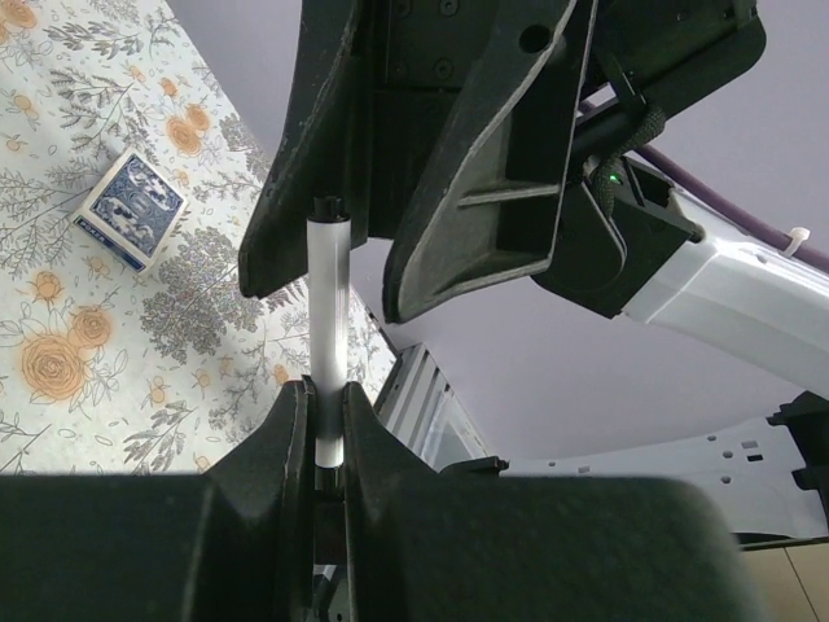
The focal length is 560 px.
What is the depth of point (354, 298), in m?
0.685
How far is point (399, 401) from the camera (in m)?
0.670
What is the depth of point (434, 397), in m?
0.746
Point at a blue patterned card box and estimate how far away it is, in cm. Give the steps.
Location: (134, 207)
Opposite edges: (99, 181), (167, 237)
Size in the image = sqrt((167 - 99)**2 + (237 - 181)**2) = 88 px
True size ~ 6.4 cm
Depth = focal length * true size / size in the image = 560 * 6.4 / 88 = 40.7 cm
